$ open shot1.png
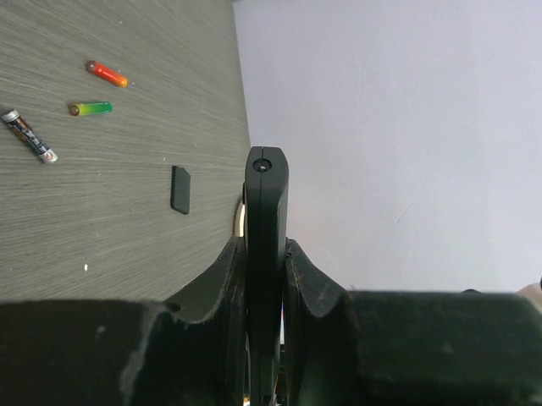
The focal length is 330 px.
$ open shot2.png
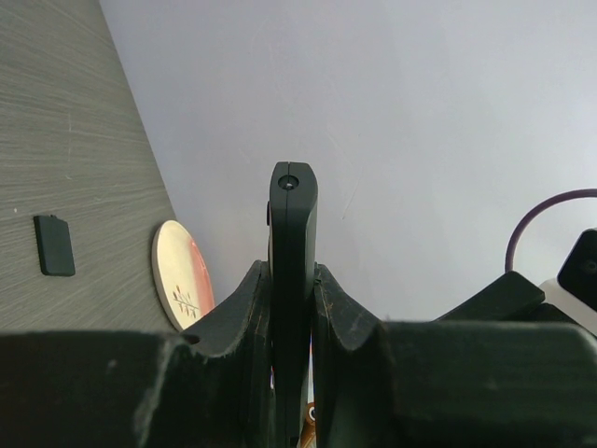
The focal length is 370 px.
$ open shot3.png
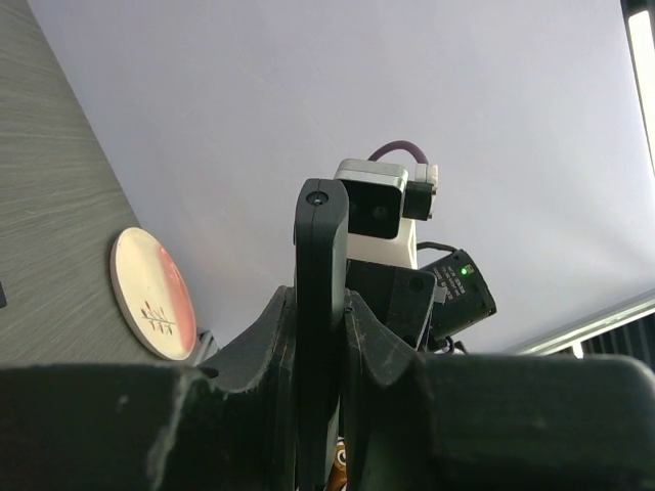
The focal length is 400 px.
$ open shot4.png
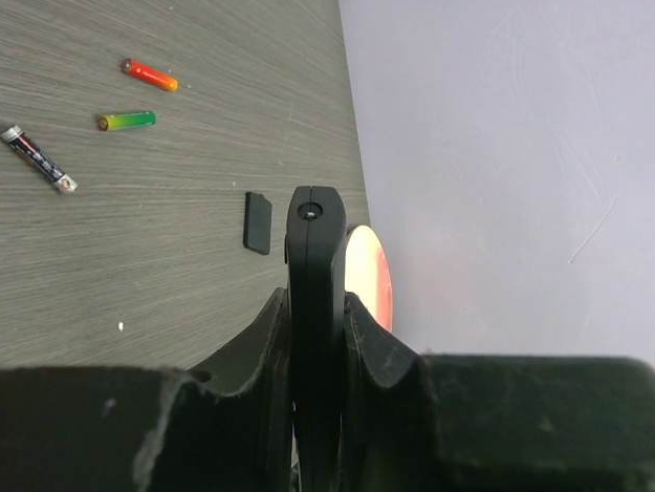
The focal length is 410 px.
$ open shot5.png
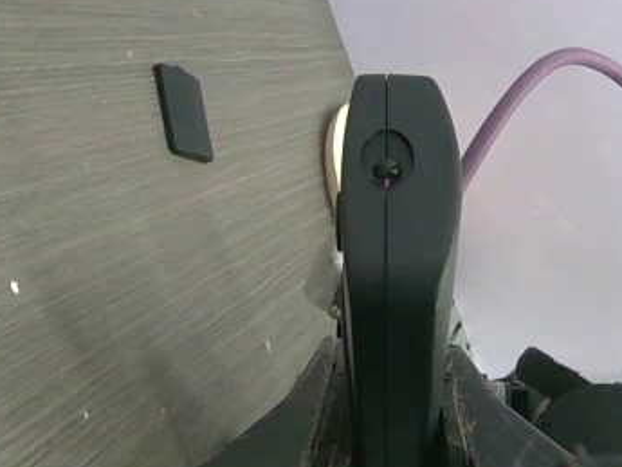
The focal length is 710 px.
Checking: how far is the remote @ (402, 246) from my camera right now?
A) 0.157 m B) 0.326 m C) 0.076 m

C

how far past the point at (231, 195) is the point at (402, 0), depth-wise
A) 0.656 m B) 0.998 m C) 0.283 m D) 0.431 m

C

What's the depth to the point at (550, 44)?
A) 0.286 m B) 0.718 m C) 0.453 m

B

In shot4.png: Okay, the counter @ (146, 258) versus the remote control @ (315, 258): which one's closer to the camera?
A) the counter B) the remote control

B

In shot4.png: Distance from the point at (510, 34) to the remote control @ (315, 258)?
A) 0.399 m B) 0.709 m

B

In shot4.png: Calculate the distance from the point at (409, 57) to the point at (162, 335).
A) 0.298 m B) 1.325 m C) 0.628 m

C

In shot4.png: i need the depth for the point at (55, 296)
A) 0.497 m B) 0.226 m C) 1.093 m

B

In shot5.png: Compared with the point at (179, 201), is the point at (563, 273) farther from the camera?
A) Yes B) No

A

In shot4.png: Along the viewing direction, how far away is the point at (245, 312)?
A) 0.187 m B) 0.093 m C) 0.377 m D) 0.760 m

C

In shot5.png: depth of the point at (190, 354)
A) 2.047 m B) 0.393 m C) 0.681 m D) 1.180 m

B

